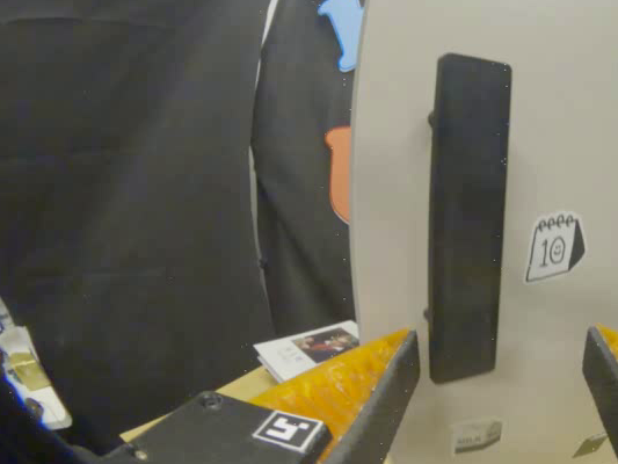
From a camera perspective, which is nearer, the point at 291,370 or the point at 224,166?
the point at 291,370

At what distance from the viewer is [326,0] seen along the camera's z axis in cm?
92.6

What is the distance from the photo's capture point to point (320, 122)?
3.234ft

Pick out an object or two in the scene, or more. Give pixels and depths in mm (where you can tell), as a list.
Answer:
- black cloth wall (110, 149)
- shoe cabinet door (552, 149)
- small printed booklet (307, 346): 768 mm
- long dark vertical handle (470, 218)

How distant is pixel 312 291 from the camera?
3.647 ft

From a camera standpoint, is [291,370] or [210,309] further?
[210,309]

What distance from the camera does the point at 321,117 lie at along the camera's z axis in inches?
38.66

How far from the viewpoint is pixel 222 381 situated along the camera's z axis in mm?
1088

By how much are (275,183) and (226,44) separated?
48.5 centimetres

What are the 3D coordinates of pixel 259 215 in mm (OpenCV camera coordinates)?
(-157, -53, 1143)

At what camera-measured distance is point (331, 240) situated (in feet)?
3.381

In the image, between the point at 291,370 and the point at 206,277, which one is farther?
the point at 206,277

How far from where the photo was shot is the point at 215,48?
3.033ft

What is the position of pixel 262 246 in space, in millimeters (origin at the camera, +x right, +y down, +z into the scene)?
(-150, 53, 1169)

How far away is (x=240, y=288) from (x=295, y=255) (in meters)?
0.212

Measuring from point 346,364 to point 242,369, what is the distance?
3.734 ft

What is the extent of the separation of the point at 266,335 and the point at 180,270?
0.385 metres

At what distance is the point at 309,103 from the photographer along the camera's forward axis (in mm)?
992
